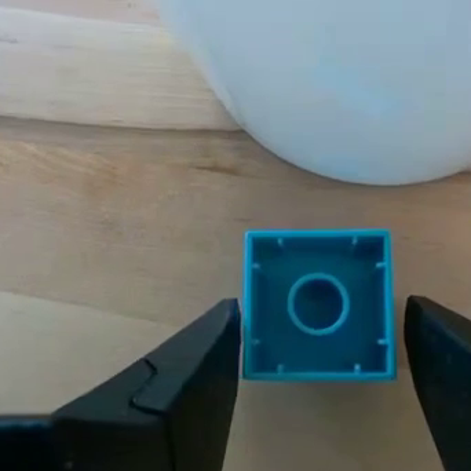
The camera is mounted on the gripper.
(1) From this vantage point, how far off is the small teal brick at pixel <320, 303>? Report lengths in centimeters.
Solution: Depth: 9.7 centimetres.
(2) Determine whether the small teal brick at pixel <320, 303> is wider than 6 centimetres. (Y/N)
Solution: N
